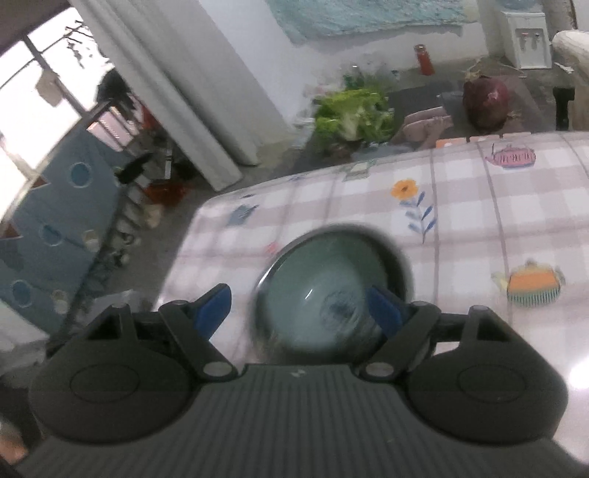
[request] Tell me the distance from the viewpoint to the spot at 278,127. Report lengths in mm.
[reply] 1702 mm
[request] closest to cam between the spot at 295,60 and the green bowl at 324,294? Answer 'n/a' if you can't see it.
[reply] the green bowl at 324,294
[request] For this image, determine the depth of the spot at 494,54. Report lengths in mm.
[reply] 1192 mm
